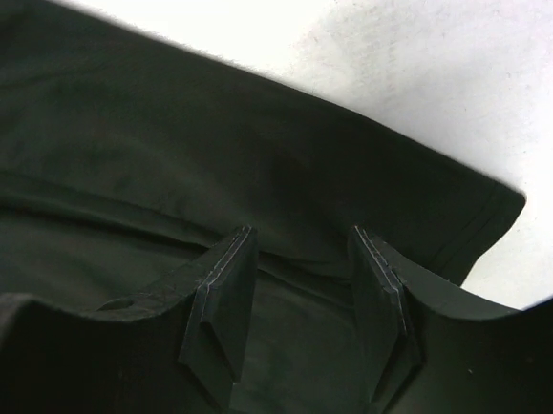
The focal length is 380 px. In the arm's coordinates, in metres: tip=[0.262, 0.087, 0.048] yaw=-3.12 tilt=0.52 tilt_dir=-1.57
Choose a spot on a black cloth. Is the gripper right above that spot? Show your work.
Black cloth: pixel (145, 147)
Going straight down, the gripper lands at: (296, 184)
Error right in the picture: about -0.078 m
Error up in the picture: about 0.020 m
Picture right, in the arm's axes = (cos(yaw), sin(yaw)) = (cos(-3.12), sin(-3.12)) = (-1.000, -0.022)
Picture up, in the arm's axes = (-sin(yaw), cos(yaw)) = (0.022, -1.000)
Move = error right * picture right + error up * picture up = -0.078 * (-1.000, -0.022) + 0.020 * (0.022, -1.000) = (0.078, -0.018) m
Target = tip + move = (0.262, 0.087) + (0.078, -0.018) = (0.340, 0.069) m
Length of the move = sqrt(0.078^2 + (-0.018)^2) = 0.080 m
Lined up (within 0.02 m)? 0.080 >= 0.02, so no
